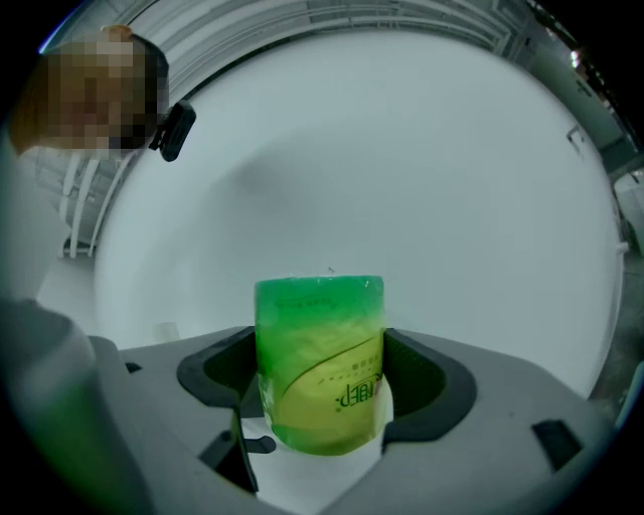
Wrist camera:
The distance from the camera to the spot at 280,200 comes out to 20.5 centimetres.
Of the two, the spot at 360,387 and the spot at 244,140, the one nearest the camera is the spot at 360,387.
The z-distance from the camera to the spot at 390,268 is 16.3 centimetres.
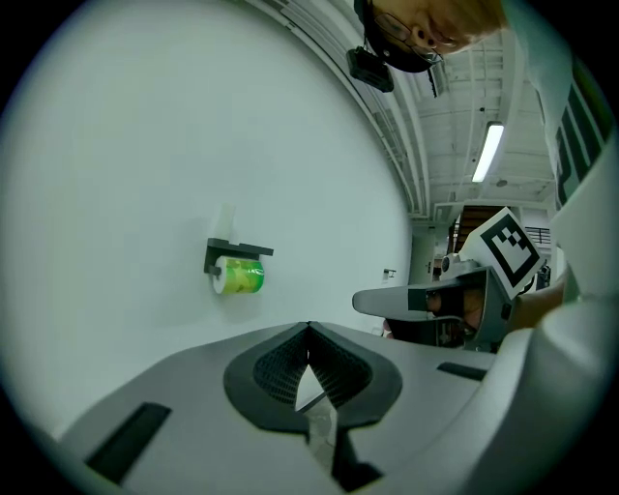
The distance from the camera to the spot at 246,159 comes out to 41.3 centimetres.
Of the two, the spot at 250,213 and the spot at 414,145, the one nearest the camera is the spot at 250,213.
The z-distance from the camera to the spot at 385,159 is 160.7 centimetres.
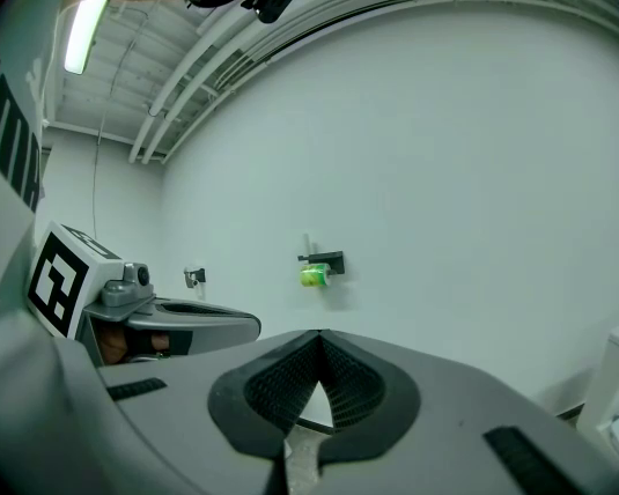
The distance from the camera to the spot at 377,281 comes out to 65.7 centimetres.
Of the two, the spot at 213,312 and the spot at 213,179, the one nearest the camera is the spot at 213,312.
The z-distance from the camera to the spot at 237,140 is 106.9 centimetres.
